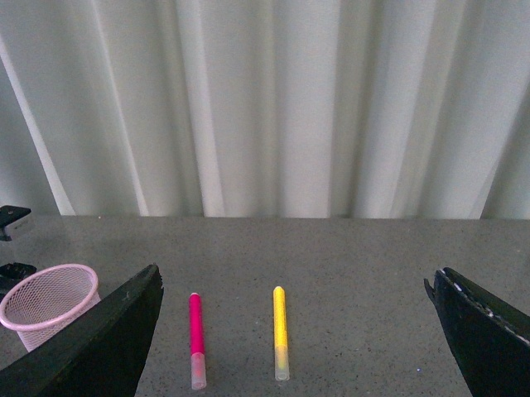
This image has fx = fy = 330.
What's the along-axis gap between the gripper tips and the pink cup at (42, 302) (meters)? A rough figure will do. 0.18 meters.
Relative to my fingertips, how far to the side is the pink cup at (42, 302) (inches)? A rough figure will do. 10 inches left.
